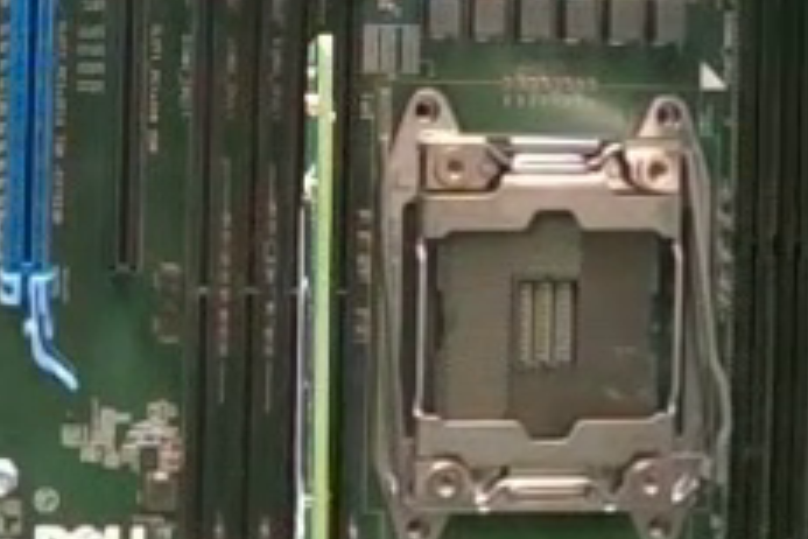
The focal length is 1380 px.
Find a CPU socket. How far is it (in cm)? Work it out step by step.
Pixel: (547, 379)
Endpoints: (550, 138), (550, 512)
Size in pixels = 512 − 138 = 374 px
Physical size ≈ 8.4 cm
Depth = focal length × physical size ÷ size in pixels = 1380 × 8.4 ÷ 374 = 31.0 cm
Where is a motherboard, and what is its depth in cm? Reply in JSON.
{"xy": [145, 138], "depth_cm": 30.4}
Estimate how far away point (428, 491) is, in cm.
30.4
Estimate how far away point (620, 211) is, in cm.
30.6
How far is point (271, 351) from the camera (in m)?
0.30
